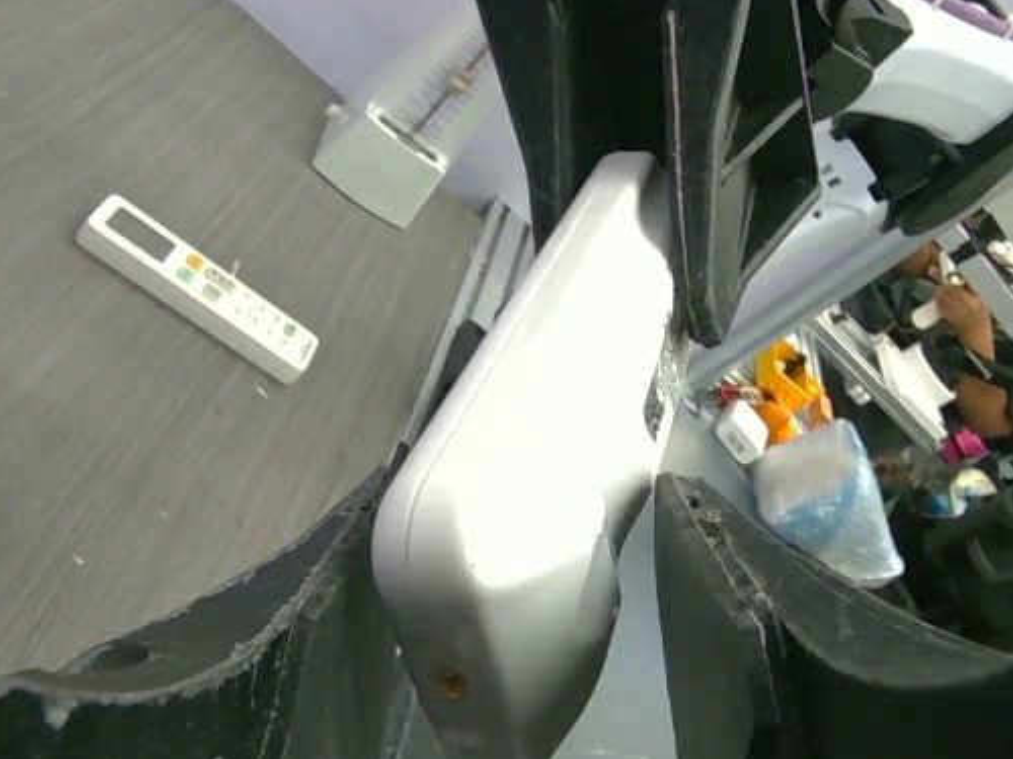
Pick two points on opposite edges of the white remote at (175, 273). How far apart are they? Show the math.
Physical size ≈ 14.9 cm
Edge pixels: (91, 215), (307, 365)
Apparent size = √((307 - 91)² + (365 - 215)²) = 263 px
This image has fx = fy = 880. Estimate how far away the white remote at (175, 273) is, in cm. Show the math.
Depth = focal length · physical size / apparent size = 880 · 14.9 / 263 = 49.9 cm
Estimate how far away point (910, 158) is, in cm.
52.4
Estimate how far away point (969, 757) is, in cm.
4.6
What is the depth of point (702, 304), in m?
0.17
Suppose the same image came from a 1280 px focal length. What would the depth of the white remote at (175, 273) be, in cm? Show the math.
Depth = focal length · physical size / apparent size = 1280 · 14.9 / 263 = 72.5 cm
